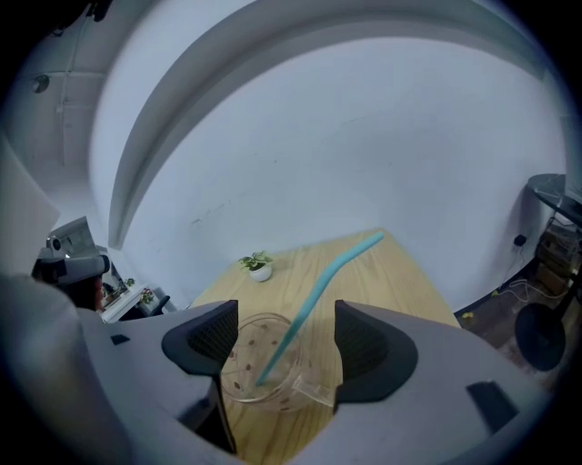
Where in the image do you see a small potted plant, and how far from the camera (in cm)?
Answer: (259, 265), 35.4 cm
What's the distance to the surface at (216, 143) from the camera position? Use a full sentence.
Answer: In camera coordinates, the surface at (216, 143) has a depth of 40.5 cm.
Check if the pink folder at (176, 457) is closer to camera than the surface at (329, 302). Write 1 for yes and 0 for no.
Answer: I don't see any pink folder in this image.
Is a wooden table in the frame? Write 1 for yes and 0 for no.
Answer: 1
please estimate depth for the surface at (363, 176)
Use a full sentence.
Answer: From the lens, the surface at (363, 176) is about 35.1 cm away.
